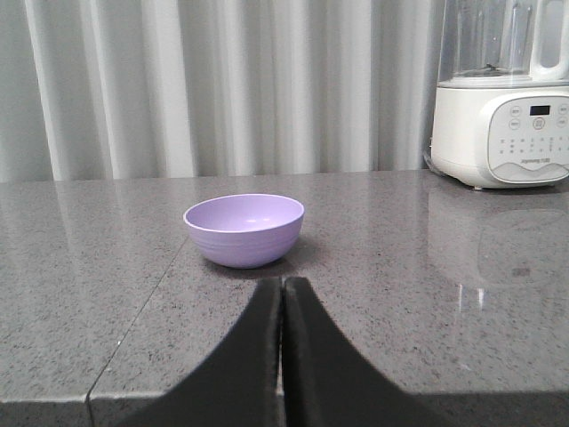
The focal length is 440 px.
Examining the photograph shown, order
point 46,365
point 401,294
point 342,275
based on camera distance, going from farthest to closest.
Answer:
point 342,275
point 401,294
point 46,365

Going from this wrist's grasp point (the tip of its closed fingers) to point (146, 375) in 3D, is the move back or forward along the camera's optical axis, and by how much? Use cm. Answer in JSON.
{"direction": "forward", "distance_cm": 19.5}

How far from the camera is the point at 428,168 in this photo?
894mm

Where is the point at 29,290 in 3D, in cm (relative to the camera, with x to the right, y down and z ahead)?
(-25.6, 9.1, 44.9)

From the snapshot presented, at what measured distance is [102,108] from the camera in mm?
897

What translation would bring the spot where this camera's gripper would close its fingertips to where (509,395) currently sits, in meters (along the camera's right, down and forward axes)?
(0.147, 0.097, 0.170)

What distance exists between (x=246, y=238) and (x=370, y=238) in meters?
0.19

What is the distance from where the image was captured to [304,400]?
2.60 inches

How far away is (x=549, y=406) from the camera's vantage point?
11.47 inches

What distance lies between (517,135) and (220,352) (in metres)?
0.69

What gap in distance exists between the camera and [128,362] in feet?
1.08

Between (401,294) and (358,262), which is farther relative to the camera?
(358,262)

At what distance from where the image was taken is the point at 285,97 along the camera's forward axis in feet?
2.88

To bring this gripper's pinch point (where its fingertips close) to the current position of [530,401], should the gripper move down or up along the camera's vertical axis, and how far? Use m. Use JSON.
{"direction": "down", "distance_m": 0.102}

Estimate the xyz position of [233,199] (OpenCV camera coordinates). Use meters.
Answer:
(-0.062, 0.000, 0.541)

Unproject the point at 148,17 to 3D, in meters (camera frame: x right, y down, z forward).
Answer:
(-0.259, -0.350, 0.852)

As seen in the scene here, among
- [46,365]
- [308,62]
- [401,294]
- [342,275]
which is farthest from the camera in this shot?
[308,62]

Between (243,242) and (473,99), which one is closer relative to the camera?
(243,242)

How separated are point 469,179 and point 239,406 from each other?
2.388ft

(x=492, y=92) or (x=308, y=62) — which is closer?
(x=492, y=92)

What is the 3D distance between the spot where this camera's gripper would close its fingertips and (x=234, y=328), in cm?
3.3

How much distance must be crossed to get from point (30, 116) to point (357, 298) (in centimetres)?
82.7

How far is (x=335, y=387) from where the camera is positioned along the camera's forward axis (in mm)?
69

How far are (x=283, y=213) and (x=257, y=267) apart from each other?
8.3 centimetres

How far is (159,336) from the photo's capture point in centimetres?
36.1

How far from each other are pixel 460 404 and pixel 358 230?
295 millimetres

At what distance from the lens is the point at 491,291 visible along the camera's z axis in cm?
41.1
